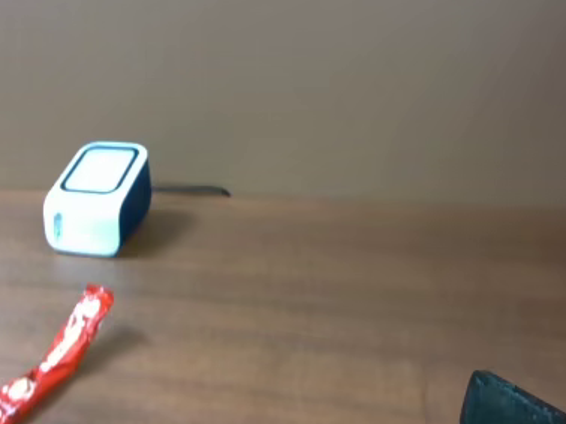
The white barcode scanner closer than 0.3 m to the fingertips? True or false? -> false
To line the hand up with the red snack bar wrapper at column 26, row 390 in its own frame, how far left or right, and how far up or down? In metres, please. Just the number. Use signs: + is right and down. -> (-0.139, 0.174)
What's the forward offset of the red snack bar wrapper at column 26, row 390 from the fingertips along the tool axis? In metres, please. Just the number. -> 0.176
